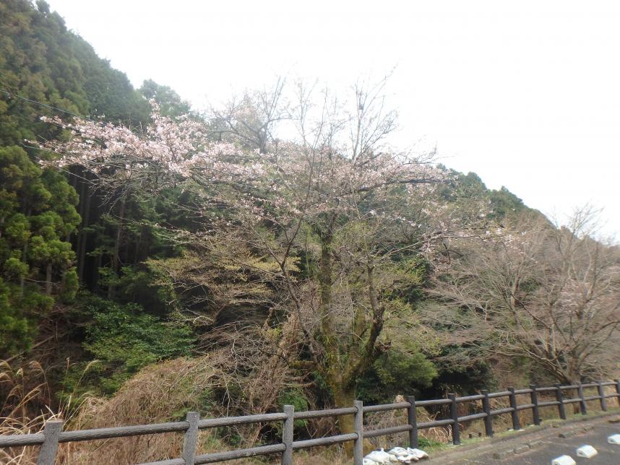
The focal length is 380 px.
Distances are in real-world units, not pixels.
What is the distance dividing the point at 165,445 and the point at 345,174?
17.7ft

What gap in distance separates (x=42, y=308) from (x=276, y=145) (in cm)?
829

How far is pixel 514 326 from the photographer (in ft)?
40.9

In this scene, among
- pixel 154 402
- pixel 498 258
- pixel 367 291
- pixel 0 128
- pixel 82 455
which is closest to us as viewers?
pixel 82 455

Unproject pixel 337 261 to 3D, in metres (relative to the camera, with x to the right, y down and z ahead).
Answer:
(0.60, 0.62, 8.27)

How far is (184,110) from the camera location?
18.0m

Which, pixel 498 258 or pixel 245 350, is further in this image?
pixel 498 258

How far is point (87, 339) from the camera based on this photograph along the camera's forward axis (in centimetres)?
1241

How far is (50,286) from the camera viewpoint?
1223 cm

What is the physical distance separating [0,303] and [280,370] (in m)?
7.40

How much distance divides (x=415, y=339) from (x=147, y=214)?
1061cm

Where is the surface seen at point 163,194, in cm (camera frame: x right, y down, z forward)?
(-545, -141, 1416)

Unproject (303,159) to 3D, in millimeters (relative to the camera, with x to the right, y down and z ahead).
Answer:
(-145, -1554, 8055)

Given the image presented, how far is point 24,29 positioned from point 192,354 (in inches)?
453

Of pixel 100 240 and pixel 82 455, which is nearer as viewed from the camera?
pixel 82 455

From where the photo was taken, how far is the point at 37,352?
12023mm

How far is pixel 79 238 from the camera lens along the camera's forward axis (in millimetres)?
16062

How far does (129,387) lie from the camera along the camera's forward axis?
5809mm

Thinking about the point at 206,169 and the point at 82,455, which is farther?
the point at 206,169

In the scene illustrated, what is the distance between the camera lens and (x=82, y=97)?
12648mm

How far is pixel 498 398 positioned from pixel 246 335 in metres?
9.71

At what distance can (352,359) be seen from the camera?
7379mm

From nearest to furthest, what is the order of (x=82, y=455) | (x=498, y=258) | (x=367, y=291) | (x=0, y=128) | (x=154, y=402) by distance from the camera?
(x=82, y=455) < (x=154, y=402) < (x=367, y=291) < (x=0, y=128) < (x=498, y=258)
